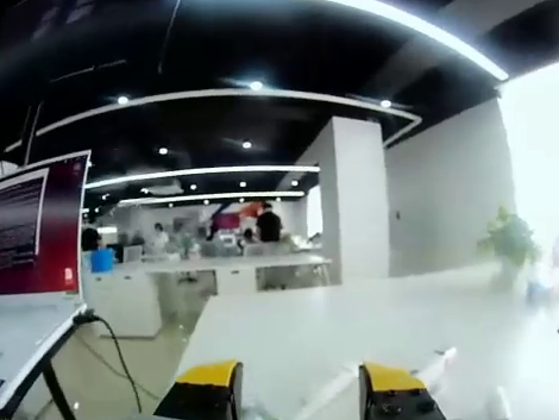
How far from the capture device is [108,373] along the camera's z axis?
4.594 feet

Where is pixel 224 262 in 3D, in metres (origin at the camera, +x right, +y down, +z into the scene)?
(-0.629, 0.576, 2.752)

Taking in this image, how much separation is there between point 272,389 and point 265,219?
3.704 metres

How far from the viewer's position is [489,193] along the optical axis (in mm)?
1795

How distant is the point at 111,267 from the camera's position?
2396 mm

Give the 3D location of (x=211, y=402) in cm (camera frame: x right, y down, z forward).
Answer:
(-2.5, 6.4, 6.5)

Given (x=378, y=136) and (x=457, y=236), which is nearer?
(x=457, y=236)

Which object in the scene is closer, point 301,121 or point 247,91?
point 247,91

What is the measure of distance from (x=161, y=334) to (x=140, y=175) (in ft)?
10.645

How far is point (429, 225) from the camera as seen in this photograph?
8.692 ft

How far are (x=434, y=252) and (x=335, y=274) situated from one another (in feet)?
4.062

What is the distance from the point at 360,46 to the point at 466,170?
162.6 cm

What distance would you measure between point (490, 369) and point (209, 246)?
13.750 feet

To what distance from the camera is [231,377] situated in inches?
3.26

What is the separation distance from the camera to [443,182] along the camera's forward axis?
2.434m

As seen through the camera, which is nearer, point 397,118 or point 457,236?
point 457,236

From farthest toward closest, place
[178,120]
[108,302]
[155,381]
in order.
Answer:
[178,120]
[108,302]
[155,381]

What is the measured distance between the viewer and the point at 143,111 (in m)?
2.829

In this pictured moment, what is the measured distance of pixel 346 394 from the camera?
0.319 meters

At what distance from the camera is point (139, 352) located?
1838 mm

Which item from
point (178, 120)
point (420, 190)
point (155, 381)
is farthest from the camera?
point (178, 120)

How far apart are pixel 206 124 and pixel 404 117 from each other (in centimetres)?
263.6

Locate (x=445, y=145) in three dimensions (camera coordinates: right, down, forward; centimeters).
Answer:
(184.8, -80.8, 236.2)
